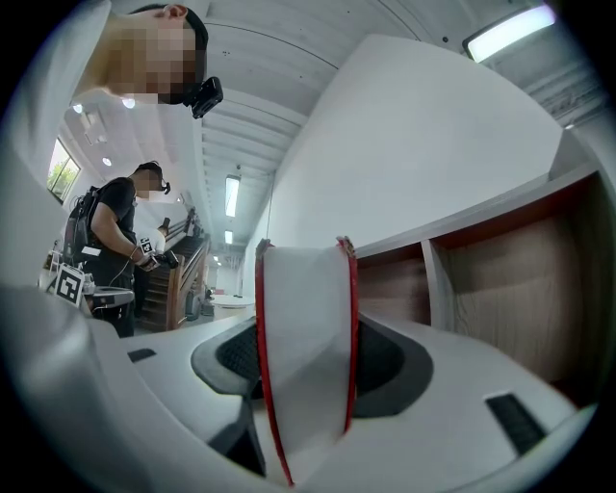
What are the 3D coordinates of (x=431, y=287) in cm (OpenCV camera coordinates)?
(16.0, 6.0, 15.5)

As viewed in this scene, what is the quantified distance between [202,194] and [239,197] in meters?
0.731

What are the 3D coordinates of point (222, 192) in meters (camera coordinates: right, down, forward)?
(-1.760, -1.005, 2.567)

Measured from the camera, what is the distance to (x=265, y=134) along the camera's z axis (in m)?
1.522

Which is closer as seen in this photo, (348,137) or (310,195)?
(348,137)

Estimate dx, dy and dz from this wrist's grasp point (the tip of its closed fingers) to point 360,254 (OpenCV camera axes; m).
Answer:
(0.104, -0.029, 0.168)

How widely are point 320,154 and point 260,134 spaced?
1249mm

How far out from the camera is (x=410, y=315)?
0.271m

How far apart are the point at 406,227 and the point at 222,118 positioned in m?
2.087

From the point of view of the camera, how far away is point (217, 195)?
8.814ft

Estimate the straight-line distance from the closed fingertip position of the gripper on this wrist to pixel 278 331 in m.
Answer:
0.038

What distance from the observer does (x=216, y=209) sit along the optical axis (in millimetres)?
3158

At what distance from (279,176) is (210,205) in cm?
231.2

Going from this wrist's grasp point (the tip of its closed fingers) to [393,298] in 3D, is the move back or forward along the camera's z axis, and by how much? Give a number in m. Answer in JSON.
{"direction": "forward", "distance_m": 0.211}

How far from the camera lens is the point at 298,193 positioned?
3.438 feet

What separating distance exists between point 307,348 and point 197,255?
15.150ft

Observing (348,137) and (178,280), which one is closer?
(348,137)

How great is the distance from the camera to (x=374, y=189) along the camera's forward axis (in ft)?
1.454

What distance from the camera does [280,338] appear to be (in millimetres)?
70

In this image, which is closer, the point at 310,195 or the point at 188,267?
the point at 310,195

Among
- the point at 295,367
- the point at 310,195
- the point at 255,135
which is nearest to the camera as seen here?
the point at 295,367

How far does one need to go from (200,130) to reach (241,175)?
0.972m

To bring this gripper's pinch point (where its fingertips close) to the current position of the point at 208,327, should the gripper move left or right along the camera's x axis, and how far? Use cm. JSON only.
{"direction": "left", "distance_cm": 4.4}

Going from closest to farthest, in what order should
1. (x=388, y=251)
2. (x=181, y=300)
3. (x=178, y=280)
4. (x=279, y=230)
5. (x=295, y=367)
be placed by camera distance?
(x=295, y=367)
(x=388, y=251)
(x=279, y=230)
(x=178, y=280)
(x=181, y=300)

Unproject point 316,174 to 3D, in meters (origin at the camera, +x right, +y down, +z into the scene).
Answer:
(0.033, -0.413, 0.841)

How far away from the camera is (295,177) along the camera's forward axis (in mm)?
1199

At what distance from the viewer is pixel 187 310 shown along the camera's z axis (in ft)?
9.654
